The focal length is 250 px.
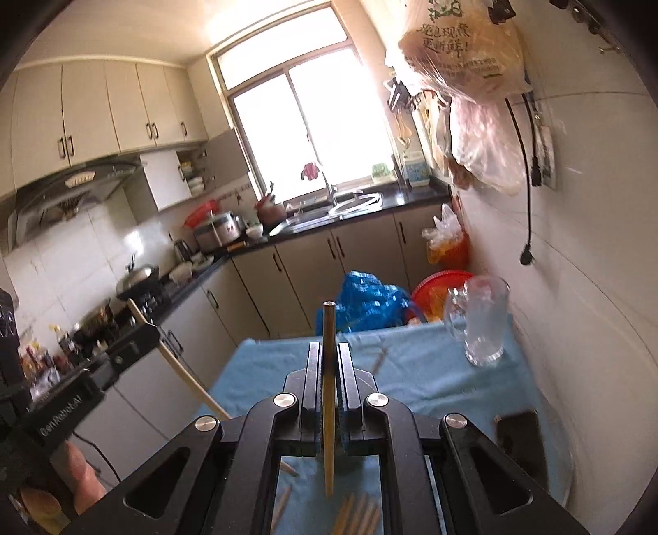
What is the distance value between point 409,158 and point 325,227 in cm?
77.5

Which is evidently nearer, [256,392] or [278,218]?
[256,392]

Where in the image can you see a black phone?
[520,436]

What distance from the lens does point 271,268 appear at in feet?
5.38

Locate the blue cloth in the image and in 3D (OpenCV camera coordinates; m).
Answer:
(411,370), at (0.170, 0.168, 0.454)

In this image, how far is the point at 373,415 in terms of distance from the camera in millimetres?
76

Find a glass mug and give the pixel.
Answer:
(481, 324)

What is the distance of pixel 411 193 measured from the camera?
1.43 metres

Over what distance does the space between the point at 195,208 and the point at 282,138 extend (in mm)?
1004

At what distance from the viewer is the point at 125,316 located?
3.771 ft

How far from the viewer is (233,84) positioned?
1578 millimetres

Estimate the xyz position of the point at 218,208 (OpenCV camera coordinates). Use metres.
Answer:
(-0.924, -0.659, 2.000)

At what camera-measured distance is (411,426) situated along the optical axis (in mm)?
64

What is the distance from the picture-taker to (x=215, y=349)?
1377mm

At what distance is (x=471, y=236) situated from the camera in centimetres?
99.8

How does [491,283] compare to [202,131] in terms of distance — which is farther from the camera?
[202,131]

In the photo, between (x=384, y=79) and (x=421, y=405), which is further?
(x=384, y=79)

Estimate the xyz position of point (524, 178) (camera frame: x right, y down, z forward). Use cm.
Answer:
(42.7, -22.5, 37.7)

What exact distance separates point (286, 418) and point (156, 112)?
205.3 centimetres

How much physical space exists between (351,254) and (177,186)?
134.2cm
